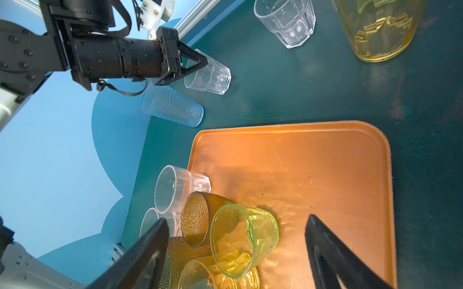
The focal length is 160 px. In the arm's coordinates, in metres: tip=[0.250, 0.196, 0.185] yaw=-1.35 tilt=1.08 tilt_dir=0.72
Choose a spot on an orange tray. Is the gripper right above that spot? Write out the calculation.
Orange tray: at (298, 171)
Spot straight below the gripper: (319, 216)
Error right in the picture ≈ -0.017 m
Error up in the picture ≈ 0.057 m
Picture right, in the arm's axes = (cos(yaw), sin(yaw)) = (cos(-1.35), sin(-1.35)) = (0.219, -0.976)
Picture up, in the arm's axes = (-sin(yaw), cos(yaw)) = (0.976, 0.219)
Move = error right · picture right + error up · picture up = -0.017 · (0.219, -0.976) + 0.057 · (0.976, 0.219) = (0.052, 0.029) m
Goal = tip + move = (0.250, 0.196) + (0.052, 0.029) = (0.302, 0.225) m
Length of the move = √(0.052² + 0.029²) = 0.060 m
Lined up (within 0.02 m)? 0.060 ≥ 0.02, so no
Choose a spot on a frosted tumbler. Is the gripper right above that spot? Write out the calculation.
Frosted tumbler: at (164, 103)
Spot straight below the gripper: (319, 216)
Error right in the picture ≈ -0.254 m
Error up in the picture ≈ 0.219 m
Picture right, in the arm's axes = (cos(yaw), sin(yaw)) = (cos(-1.35), sin(-1.35)) = (0.219, -0.976)
Picture up, in the arm's axes = (-sin(yaw), cos(yaw)) = (0.976, 0.219)
Move = error right · picture right + error up · picture up = -0.254 · (0.219, -0.976) + 0.219 · (0.976, 0.219) = (0.158, 0.296) m
Goal = tip + move = (0.250, 0.196) + (0.158, 0.296) = (0.408, 0.492) m
Length of the move = √(0.158² + 0.296²) = 0.336 m
Lined up (within 0.02 m)? 0.336 ≥ 0.02, so no
